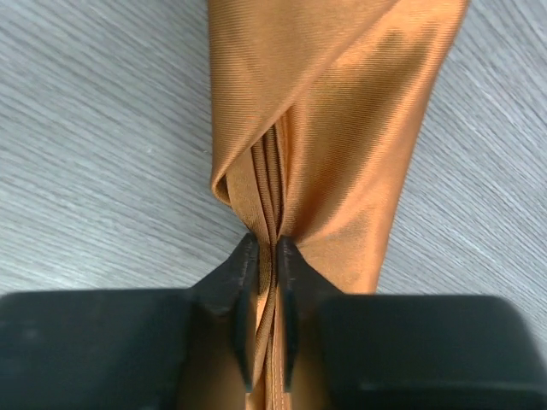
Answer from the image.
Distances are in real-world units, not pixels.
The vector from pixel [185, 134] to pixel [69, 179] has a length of 2 in.
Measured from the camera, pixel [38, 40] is 4 in away.
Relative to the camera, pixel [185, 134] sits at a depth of 5 in.
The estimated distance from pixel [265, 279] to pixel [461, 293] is 6 in.
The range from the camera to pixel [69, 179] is 5 in.
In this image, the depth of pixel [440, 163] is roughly 6 in.
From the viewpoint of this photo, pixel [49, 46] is 4 in away.
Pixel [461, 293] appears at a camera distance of 8 in.
